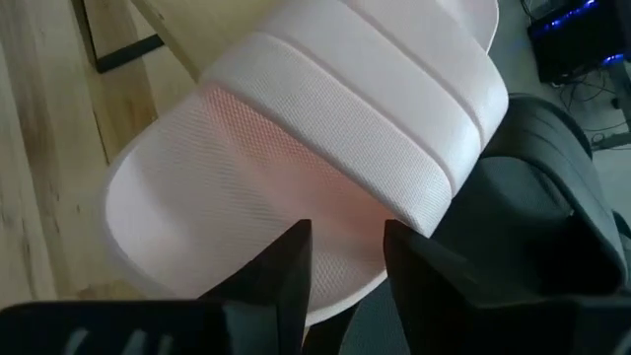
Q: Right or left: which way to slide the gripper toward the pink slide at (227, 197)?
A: Left
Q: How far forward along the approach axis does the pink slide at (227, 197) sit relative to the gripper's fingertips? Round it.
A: 1 cm
